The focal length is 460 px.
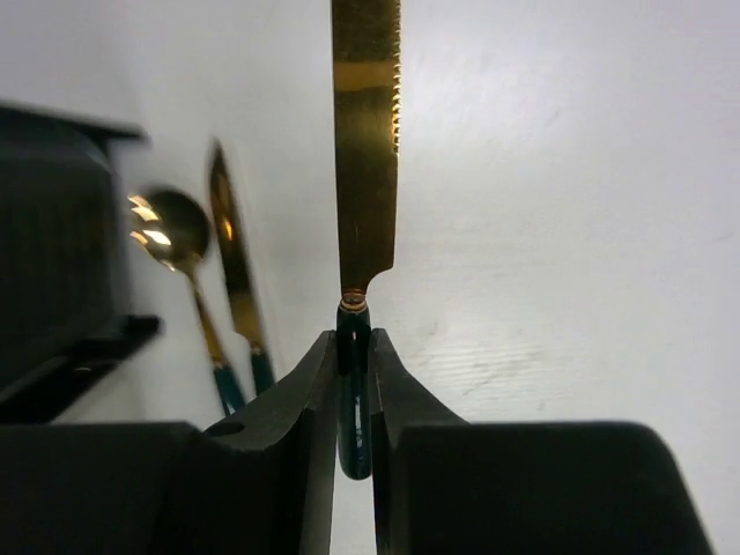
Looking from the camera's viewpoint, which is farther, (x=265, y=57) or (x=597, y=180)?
(x=597, y=180)

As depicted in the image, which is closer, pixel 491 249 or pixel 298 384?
pixel 298 384

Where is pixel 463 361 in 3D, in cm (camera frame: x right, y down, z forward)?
(5.2, 4.6, 26.4)

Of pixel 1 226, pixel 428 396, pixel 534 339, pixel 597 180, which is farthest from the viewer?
pixel 534 339

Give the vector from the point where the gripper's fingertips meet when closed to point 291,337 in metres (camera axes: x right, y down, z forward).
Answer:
(-0.039, 0.012, 0.105)

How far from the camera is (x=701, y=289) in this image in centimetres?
26.2

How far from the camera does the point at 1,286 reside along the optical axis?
150 millimetres

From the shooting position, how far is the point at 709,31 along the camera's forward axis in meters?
0.23

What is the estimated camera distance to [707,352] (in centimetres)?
27.3

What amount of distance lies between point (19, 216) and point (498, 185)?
0.21m

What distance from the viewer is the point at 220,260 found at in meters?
0.24

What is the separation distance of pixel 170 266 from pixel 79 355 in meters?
0.06

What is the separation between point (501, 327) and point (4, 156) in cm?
23.5

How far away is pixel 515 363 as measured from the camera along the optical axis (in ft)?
0.87

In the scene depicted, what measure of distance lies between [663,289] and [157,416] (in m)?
0.30

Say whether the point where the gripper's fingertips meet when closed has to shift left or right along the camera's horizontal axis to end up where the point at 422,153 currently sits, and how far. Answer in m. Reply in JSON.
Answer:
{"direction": "right", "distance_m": 0.031}

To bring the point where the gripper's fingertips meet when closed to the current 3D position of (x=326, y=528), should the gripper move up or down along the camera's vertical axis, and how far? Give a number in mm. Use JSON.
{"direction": "down", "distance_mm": 38}

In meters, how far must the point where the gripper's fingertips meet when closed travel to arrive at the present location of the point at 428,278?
0.11

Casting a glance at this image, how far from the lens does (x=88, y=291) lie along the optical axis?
0.21 metres

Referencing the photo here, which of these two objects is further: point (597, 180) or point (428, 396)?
point (597, 180)

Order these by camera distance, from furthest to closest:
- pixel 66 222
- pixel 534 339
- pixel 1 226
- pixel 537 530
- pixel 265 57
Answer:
pixel 534 339
pixel 265 57
pixel 66 222
pixel 1 226
pixel 537 530

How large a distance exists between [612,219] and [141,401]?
28.2 centimetres

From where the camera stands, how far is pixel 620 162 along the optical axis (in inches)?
9.44

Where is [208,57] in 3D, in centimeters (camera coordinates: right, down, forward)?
(-7.7, -10.6, 21.5)

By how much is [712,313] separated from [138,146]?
33.1 cm

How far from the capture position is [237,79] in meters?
0.22

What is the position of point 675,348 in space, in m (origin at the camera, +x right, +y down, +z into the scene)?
(0.182, 0.041, 0.271)
